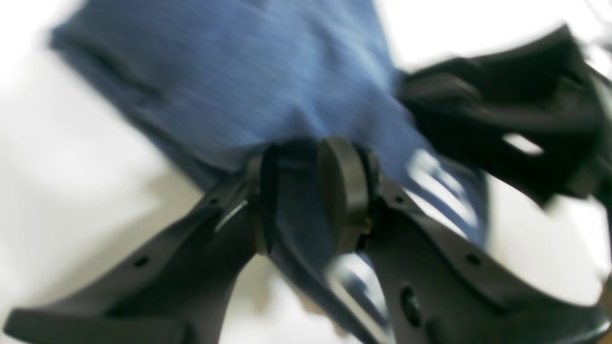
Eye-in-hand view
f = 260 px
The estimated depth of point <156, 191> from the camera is 13 centimetres.
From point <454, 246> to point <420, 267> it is 1 centimetre.
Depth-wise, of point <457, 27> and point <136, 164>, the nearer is point <136, 164>.
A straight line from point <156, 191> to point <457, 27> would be 29 centimetres long.
